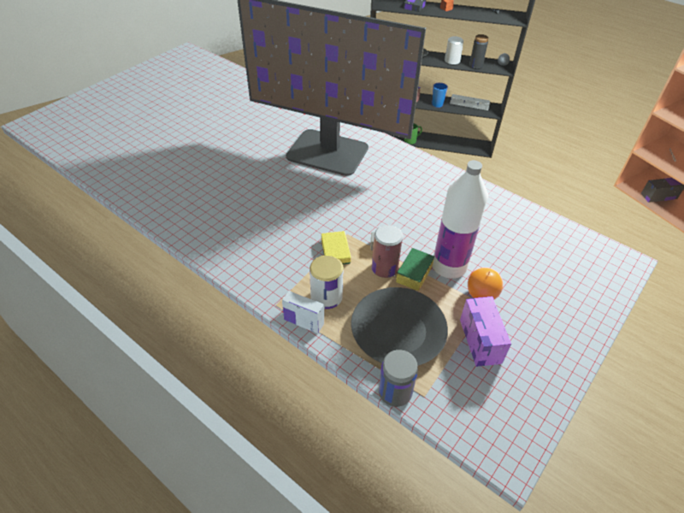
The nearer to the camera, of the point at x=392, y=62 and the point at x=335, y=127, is the point at x=392, y=62.
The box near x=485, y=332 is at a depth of 1.1m.
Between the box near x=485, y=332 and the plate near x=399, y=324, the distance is 0.2m.
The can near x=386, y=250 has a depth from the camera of 1.2m.
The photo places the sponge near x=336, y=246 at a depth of 1.3m.
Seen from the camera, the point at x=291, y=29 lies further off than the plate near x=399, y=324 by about 0.2m.
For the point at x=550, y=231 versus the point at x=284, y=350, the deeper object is the point at x=284, y=350.
